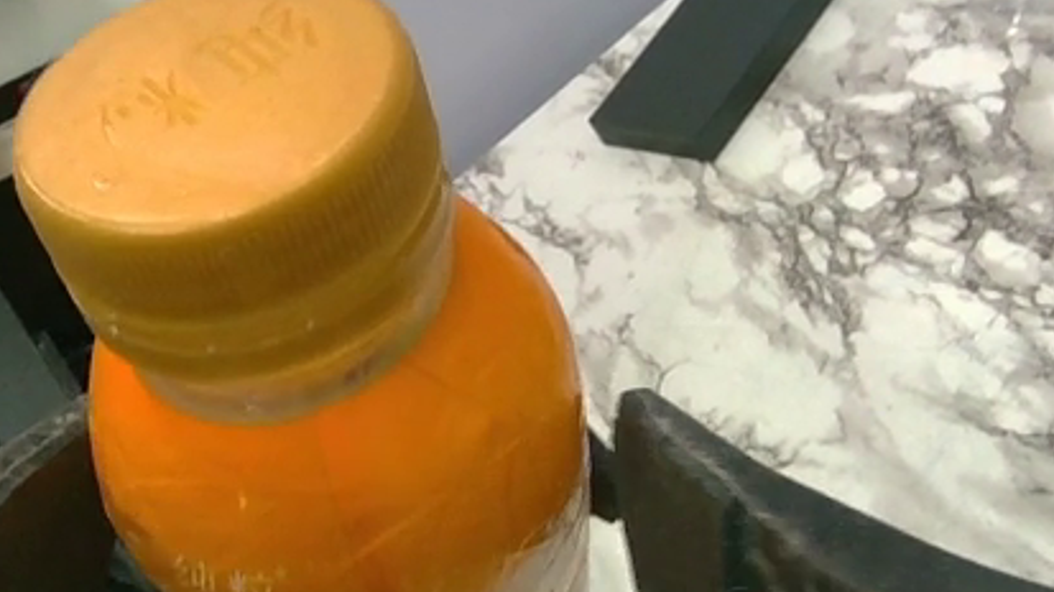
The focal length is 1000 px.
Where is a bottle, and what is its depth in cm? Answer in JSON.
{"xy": [335, 394], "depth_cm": 10.4}
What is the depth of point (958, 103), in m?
0.551
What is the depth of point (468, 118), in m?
0.839
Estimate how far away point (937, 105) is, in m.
0.559
